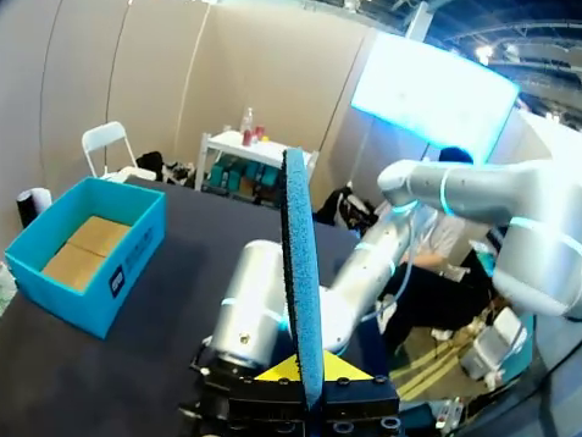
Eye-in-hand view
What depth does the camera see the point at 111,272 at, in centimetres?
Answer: About 41.2 cm.
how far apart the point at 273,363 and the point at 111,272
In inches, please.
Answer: About 15.0 in.
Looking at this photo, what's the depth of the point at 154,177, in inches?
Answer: About 66.1 in.
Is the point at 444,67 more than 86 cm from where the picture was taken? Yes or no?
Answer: Yes.
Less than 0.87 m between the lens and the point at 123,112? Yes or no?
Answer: No.
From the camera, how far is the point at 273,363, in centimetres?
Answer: About 46.9 cm.
